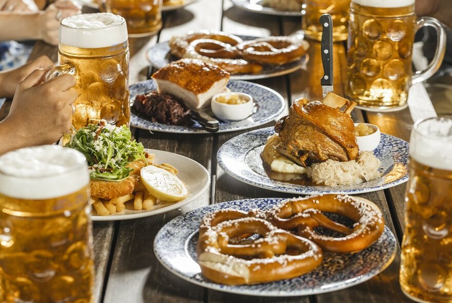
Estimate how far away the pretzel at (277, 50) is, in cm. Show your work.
Opposite edges: (237, 48), (308, 48)
True size parallel to the image plane ~ 14.5 cm
Size in pixels = 308 - 237 = 71 px
Focal length ~ 980 px
Distance from the camera = focal length * true size / size in pixels = 980 * 14.5 / 71 = 200.1 cm
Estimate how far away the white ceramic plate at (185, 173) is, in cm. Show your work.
Opposite edges: (93, 209), (209, 185)
True size parallel to the image plane ~ 17.2 cm
Size in pixels = sqrt((209 - 93)**2 + (209 - 185)**2) = 118 px
Distance from the camera = focal length * true size / size in pixels = 980 * 17.2 / 118 = 142.8 cm
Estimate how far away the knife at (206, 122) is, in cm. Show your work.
Opposite edges: (190, 111), (219, 129)
True size parallel to the image plane ~ 5.7 cm
Size in pixels = sqrt((219 - 190)**2 + (129 - 111)**2) = 34 px
Distance from the camera = focal length * true size / size in pixels = 980 * 5.7 / 34 = 164.3 cm
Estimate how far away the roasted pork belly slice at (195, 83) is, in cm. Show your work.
Opposite edges: (151, 77), (229, 74)
True size parallel to the image plane ~ 13.8 cm
Size in pixels = sqrt((229 - 151)**2 + (77 - 74)**2) = 78 px
Distance from the camera = focal length * true size / size in pixels = 980 * 13.8 / 78 = 173.4 cm
